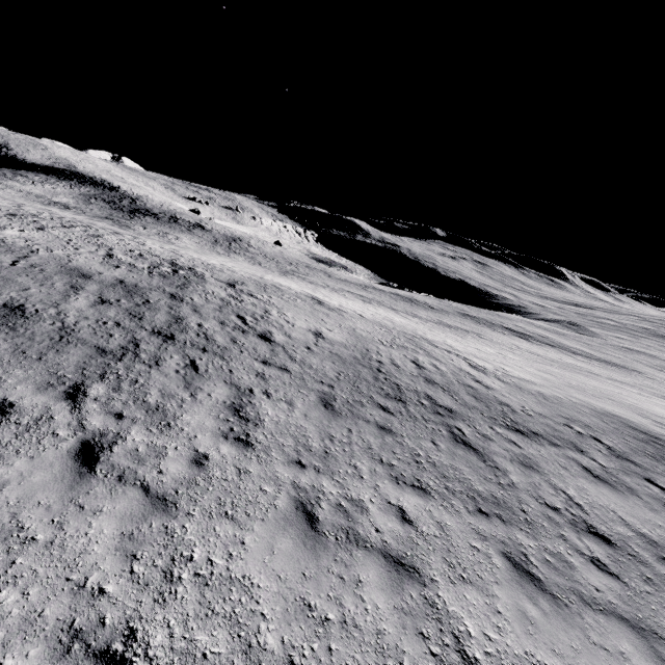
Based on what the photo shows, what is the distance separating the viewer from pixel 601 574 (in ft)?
21.0

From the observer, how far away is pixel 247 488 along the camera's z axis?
626 centimetres

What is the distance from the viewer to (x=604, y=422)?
14.4 meters

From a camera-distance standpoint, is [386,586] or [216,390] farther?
[216,390]

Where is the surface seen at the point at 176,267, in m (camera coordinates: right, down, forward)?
(-9.91, -4.11, 21.06)

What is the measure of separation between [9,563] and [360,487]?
215 inches

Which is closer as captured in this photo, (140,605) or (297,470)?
(140,605)

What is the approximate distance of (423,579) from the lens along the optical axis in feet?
17.6

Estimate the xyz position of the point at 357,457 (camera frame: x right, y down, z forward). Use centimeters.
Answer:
(61, 300, 797)

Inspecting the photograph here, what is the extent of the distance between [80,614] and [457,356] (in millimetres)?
18591

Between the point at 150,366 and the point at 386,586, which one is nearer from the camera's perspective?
the point at 386,586

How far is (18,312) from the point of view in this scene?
10445 millimetres

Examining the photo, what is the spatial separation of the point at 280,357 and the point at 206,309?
5.16 metres

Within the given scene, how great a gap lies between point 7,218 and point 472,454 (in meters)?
28.4

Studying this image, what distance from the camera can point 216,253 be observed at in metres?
51.7

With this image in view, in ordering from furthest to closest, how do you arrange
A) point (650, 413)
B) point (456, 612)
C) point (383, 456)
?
point (650, 413), point (383, 456), point (456, 612)

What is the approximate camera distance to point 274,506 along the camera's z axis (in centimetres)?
602

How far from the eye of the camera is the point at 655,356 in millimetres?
60906

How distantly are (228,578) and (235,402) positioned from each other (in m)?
4.62

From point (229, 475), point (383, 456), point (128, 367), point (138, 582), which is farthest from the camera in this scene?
point (128, 367)

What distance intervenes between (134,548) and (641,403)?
27253 mm

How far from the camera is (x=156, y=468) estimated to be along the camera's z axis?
20.3 feet

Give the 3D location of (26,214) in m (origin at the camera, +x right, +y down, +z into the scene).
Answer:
(-21.38, -8.24, 23.23)
